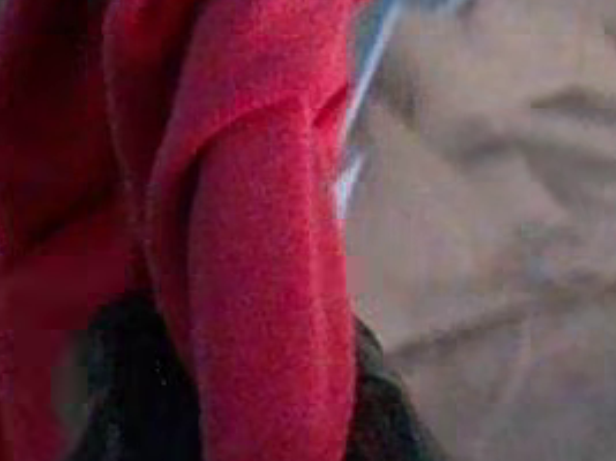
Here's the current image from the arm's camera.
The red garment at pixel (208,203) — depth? Somewhere near 65 mm.
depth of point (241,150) I'd say 66 mm.
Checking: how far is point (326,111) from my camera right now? 73 mm from the camera.
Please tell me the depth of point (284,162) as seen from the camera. Around 65 mm.
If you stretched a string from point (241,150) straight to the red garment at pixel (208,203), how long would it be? Roughly 4 mm in a straight line.
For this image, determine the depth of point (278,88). About 68 mm from the camera.
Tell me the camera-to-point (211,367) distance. Looks like 62 mm.
